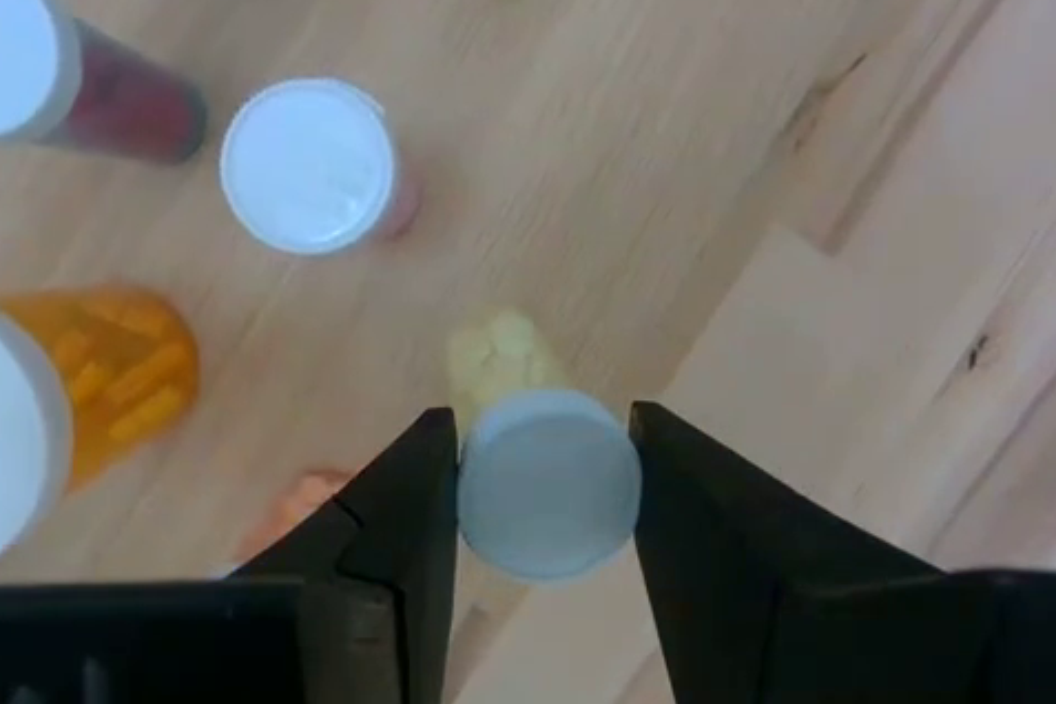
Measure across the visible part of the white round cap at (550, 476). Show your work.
Actual span ≈ 2.6 cm
Endpoints: (550, 390), (550, 581)
Apparent span = 581 − 390 = 191 px
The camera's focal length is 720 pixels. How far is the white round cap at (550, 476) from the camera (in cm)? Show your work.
Distance = focal length × actual span ÷ apparent span = 720 × 2.6 ÷ 191 = 9.8 cm
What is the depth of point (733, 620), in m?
0.070
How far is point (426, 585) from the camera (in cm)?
8.0
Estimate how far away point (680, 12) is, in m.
0.161
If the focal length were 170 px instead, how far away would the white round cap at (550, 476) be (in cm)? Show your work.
Distance = focal length × actual span ÷ apparent span = 170 × 2.6 ÷ 191 = 2.3 cm
